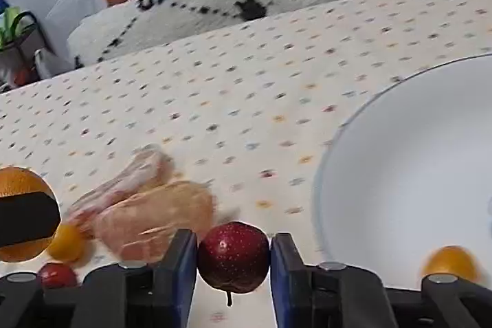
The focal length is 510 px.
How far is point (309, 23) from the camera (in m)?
0.485
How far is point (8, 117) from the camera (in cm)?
52.1
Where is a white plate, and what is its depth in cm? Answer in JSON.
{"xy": [484, 152], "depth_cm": 26.3}
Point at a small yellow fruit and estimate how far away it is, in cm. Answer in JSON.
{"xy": [453, 260], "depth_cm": 19.3}
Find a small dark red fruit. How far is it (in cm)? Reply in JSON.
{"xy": [231, 260], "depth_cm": 12.6}
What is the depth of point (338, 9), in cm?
49.3
